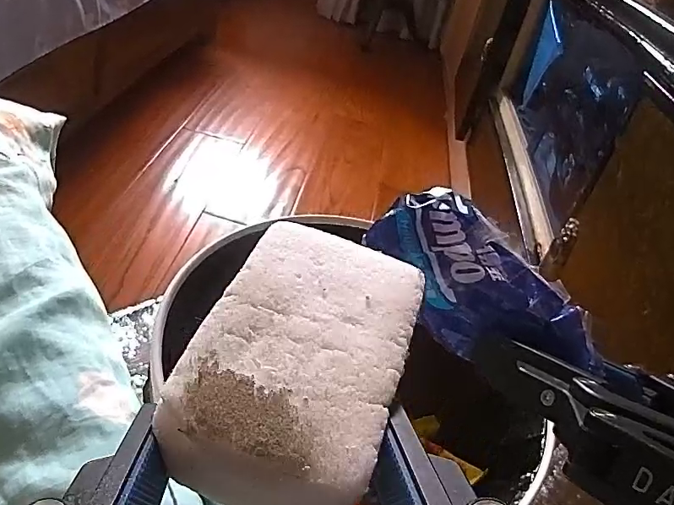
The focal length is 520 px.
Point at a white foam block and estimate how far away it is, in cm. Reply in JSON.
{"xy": [274, 404], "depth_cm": 10.3}
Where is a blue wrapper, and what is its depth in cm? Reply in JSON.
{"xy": [481, 289], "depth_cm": 17.0}
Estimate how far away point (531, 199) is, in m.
0.701
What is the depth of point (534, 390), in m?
0.144
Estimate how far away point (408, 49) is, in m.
2.016
